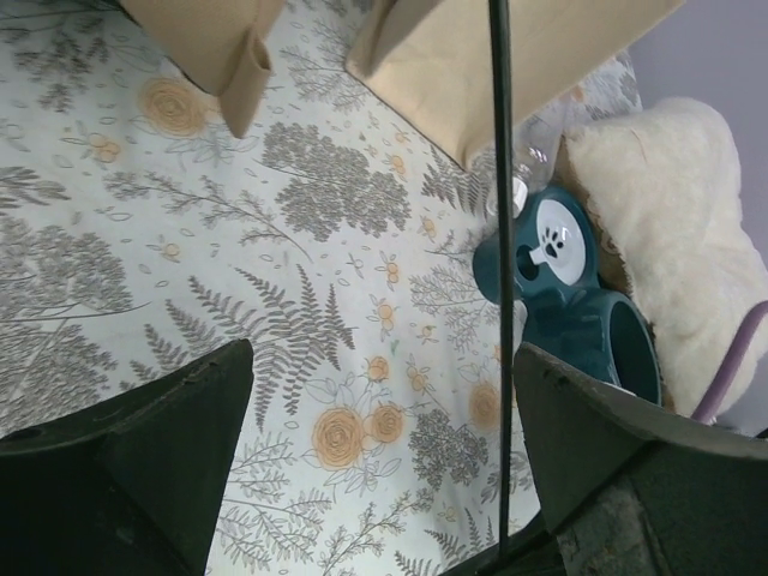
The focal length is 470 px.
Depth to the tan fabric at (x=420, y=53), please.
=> It's 37.9 centimeters away.
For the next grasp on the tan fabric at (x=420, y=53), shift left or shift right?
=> Easy: right.
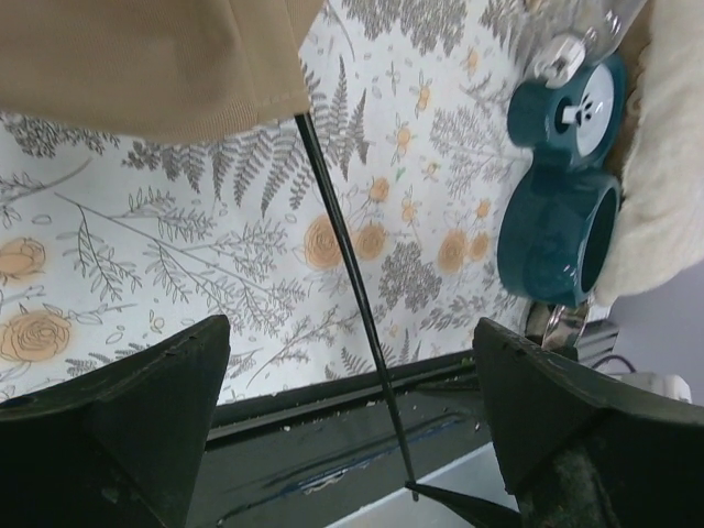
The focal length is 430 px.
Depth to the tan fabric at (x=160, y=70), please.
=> It's 13.4 centimeters away.
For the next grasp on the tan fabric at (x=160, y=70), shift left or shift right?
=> Easy: left.
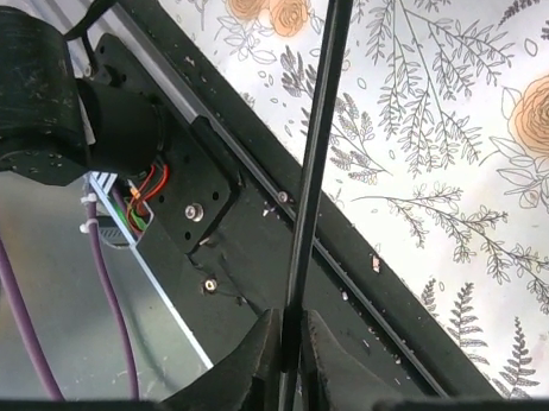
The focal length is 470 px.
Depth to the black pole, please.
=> It's 12.2 centimeters away.
